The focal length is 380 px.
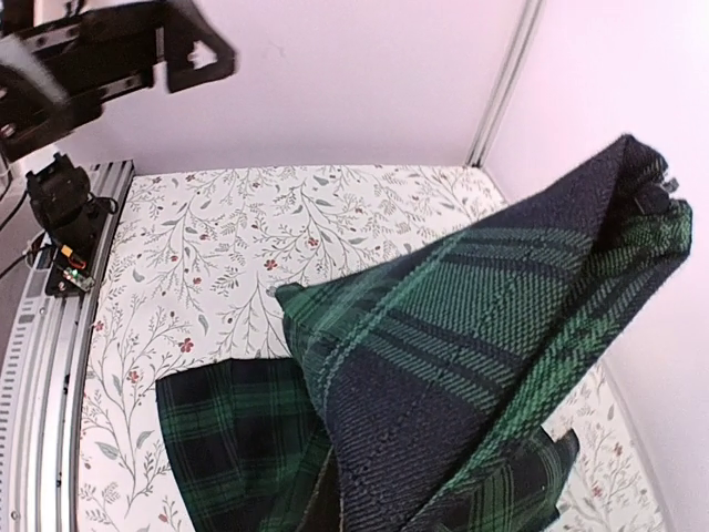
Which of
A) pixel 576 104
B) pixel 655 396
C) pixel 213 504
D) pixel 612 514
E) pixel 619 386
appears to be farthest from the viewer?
pixel 576 104

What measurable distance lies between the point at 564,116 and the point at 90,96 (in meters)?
0.648

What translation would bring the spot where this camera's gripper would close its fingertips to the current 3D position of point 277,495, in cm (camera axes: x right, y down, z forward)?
(-7.6, 16.8, 21.3)

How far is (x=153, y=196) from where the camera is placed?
0.570 m

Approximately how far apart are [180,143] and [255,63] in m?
0.209

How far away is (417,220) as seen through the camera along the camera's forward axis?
623 mm

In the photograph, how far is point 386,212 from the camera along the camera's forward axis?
624 mm

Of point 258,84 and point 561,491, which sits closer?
point 561,491

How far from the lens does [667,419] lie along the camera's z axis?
37.0 cm

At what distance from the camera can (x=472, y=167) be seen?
30.10 inches

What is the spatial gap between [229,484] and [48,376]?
0.272 m

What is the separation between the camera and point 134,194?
0.568m

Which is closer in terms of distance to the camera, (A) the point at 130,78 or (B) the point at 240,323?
(A) the point at 130,78

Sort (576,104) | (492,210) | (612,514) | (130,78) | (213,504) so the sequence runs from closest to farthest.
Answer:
1. (130,78)
2. (213,504)
3. (612,514)
4. (576,104)
5. (492,210)

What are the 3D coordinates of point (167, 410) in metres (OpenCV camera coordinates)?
(-0.205, 0.159, 0.354)

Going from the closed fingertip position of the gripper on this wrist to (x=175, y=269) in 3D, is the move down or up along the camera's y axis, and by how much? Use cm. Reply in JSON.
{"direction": "up", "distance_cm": 4.4}

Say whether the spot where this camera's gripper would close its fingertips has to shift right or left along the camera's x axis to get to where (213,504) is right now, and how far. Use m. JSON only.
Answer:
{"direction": "left", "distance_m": 0.142}

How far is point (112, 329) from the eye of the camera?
0.407 m

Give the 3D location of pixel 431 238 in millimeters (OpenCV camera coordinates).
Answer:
(120, -40, 596)

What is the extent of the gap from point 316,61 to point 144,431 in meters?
0.599

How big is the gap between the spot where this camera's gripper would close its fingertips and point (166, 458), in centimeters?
34.3

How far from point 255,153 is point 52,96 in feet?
1.976

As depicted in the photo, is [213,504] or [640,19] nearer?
[213,504]

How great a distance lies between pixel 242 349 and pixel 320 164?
0.443m

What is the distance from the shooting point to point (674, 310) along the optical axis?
375 millimetres

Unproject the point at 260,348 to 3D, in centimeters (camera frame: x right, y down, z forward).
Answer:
(-11.4, 10.1, 43.2)

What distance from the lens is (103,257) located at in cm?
47.5
